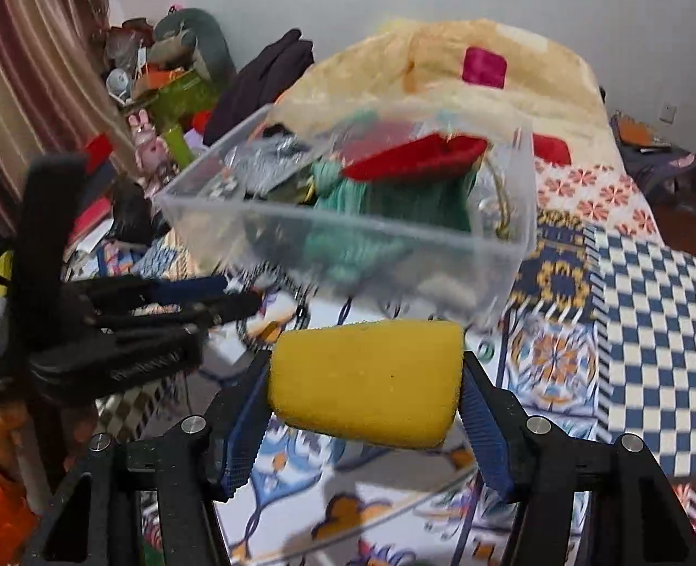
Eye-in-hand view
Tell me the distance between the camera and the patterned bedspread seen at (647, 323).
~0.169 m.
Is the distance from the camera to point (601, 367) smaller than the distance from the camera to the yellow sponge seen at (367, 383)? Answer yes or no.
No.
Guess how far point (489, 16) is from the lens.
~0.968 m.
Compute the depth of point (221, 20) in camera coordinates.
~1.295 m.
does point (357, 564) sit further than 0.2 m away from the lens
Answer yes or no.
No.
